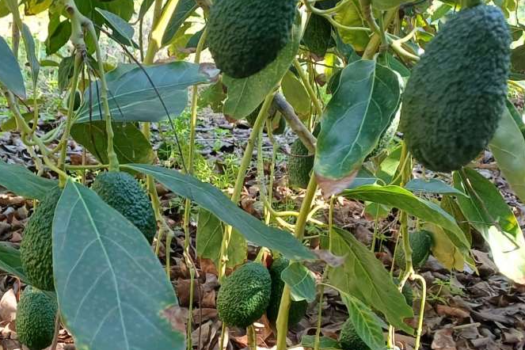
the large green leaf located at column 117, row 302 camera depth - 56.5 cm
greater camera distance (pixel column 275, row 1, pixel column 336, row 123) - pixel column 336, row 123
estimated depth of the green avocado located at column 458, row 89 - 55.0 cm
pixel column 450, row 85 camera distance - 55.2 cm
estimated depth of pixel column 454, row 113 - 55.1 cm
